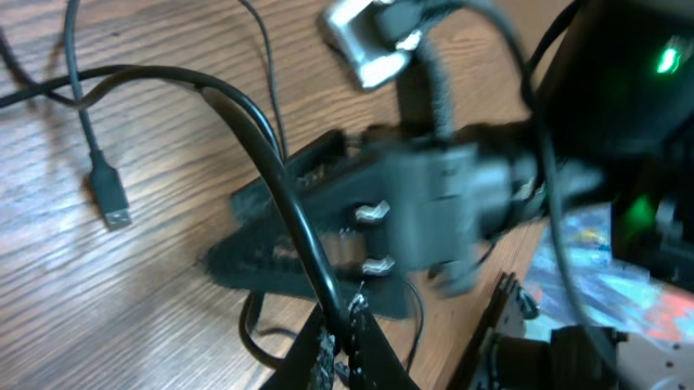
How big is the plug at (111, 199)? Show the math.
True size ≈ 4.9 cm
Edges: (93, 152), (122, 228)
Apparent size = √((122 − 93)² + (228 − 152)²) = 81 px
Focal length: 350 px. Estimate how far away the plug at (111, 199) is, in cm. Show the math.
Depth = focal length × true size ÷ apparent size = 350 × 4.9 ÷ 81 = 21.2 cm
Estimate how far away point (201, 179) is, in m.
0.258
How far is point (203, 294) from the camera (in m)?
0.245
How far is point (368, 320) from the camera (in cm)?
8.0
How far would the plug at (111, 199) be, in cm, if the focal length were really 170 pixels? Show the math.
Depth = focal length × true size ÷ apparent size = 170 × 4.9 ÷ 81 = 10.3 cm
